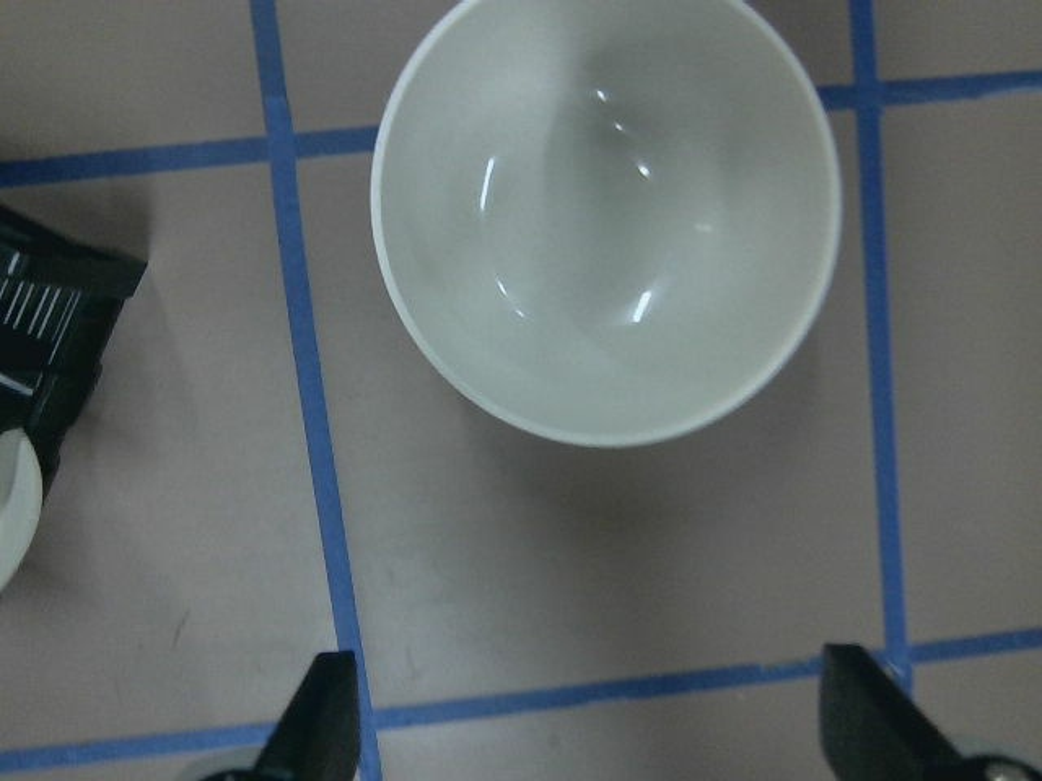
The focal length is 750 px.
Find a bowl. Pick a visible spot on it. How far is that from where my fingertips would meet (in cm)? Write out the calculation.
Where the fingertips would meet: at (583, 664), depth ≈ 16.0 cm
Bowl: at (606, 194), depth ≈ 30.9 cm
Ahead = object depth - fingertip depth = 30.9 - 16.0 = 14.9 cm
Right of the fingertips ≈ 2.1 cm
Down from the fingertips ≈ -13.9 cm
Distance = √(ahead² + right² + down²) = √(14.9² + 2.1² + (-13.9)²) = 20.5 cm
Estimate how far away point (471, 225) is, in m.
0.31
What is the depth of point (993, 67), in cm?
30.6
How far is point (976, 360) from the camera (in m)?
0.32
